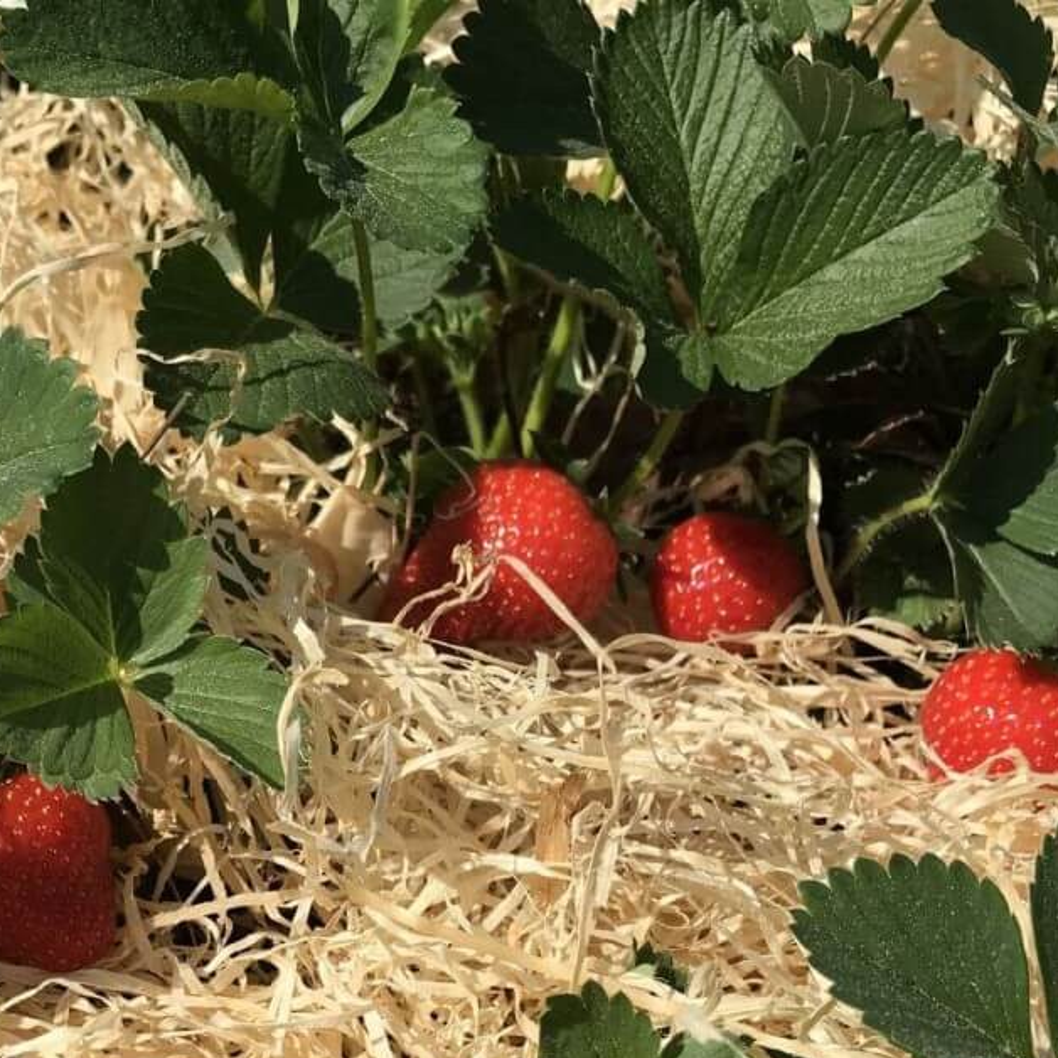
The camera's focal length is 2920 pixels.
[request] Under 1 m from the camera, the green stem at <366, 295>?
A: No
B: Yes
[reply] B
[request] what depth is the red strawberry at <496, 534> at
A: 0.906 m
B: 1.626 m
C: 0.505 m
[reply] C
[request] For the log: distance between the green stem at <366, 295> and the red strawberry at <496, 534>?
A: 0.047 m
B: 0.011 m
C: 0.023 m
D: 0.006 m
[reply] A
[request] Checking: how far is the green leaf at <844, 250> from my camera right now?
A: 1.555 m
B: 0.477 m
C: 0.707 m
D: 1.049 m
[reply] B
